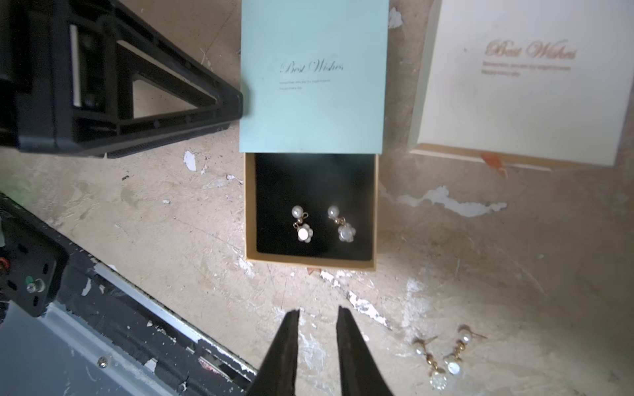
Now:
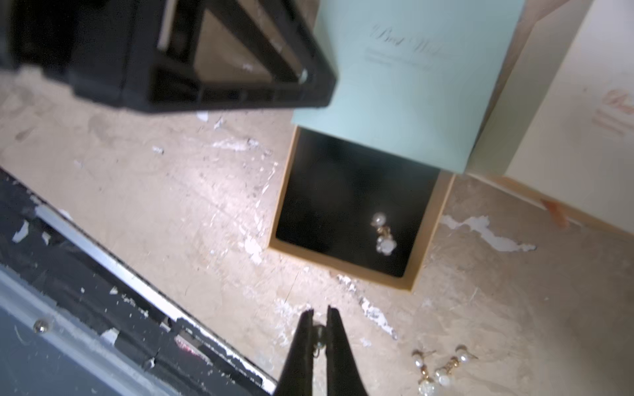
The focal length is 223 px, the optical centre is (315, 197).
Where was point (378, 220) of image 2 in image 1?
[332, 212]
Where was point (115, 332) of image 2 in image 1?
[154, 361]
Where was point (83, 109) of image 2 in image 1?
[116, 186]
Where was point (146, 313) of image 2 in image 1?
[174, 339]
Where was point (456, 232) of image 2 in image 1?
[419, 209]
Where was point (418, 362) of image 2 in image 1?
[419, 351]
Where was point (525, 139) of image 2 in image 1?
[426, 107]
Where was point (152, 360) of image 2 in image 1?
[184, 384]
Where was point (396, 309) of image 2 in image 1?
[383, 297]
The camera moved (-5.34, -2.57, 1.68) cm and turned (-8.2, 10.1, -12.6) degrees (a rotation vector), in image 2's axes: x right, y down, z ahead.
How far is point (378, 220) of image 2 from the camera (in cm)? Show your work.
Match in image 1: (332, 212)
Lens distortion: small
Without the rotation = (332, 212) rotated by (8.2, -10.1, 12.6) degrees = (293, 179)
Disparity in x = 293 - 378 = -85 px
Pixels from centre = 293 - 315 = -22 px
Depth = (focal length × move right - pixels from centre × move ahead) / disparity = (223 × (-5.34) - (-22) × 1.68) / (-85) = (-1190.82 - (-36.96)) / (-85) = -1153.86 / (-85) = 13.6 cm
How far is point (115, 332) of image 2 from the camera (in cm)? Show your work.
Match in image 1: (154, 361)
Lens distortion: small, but non-square pixels can throw off triangulation
Depth by eye ≈ 17.8 cm
